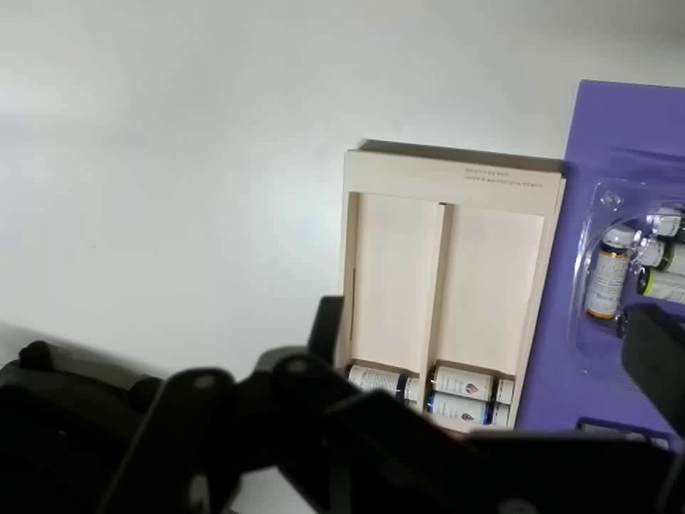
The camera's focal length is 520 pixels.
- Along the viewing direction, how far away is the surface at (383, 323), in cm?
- 52.3 cm
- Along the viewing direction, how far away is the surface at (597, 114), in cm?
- 39.9 cm
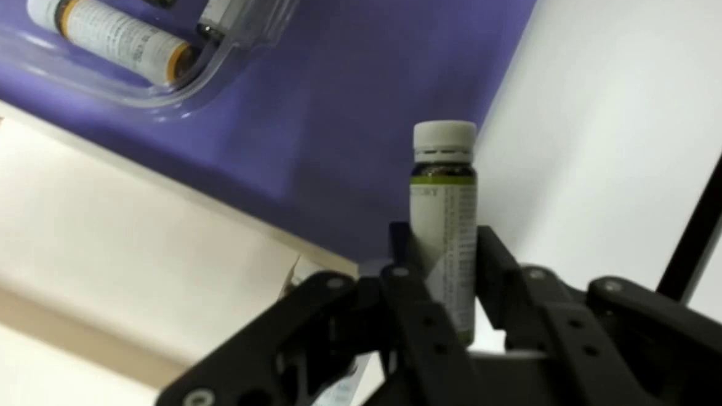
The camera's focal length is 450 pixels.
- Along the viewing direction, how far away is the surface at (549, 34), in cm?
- 23.6 cm
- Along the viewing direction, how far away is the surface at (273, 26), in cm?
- 22.5 cm
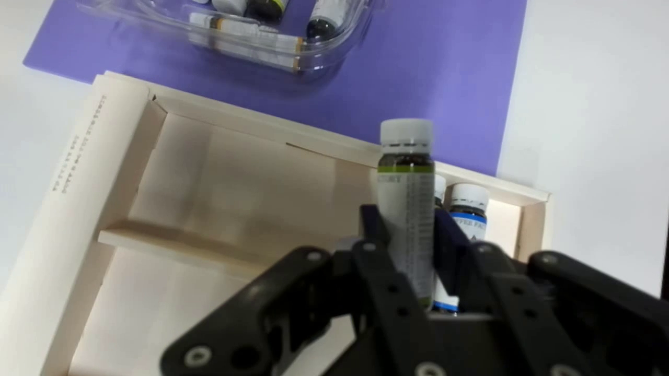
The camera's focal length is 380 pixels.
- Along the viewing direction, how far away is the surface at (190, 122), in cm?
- 25.5 cm
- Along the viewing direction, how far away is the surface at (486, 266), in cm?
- 11.6 cm
